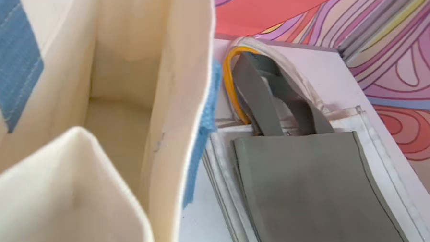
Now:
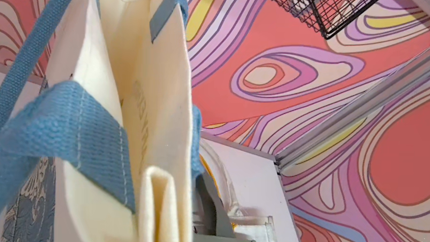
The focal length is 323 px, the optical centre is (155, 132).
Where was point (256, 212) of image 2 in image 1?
[338, 107]
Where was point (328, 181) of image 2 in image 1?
[408, 57]
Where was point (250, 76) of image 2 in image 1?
out of view
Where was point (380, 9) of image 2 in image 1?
out of view
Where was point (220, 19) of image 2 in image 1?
out of view
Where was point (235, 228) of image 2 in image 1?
[331, 123]
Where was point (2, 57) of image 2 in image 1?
hidden
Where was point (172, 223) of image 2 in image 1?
moved
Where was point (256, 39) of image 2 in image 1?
out of view
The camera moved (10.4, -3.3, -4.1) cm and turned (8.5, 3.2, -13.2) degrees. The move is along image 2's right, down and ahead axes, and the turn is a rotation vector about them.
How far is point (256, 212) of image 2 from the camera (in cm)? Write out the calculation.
In image 1: (338, 107)
Lens distortion: small, but non-square pixels can throw off triangulation
Depth by eye ≈ 72.5 cm
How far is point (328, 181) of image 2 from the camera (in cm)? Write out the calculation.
In image 1: (408, 57)
Lens distortion: small, but non-square pixels can throw off triangulation
Depth by eye ≈ 80.2 cm
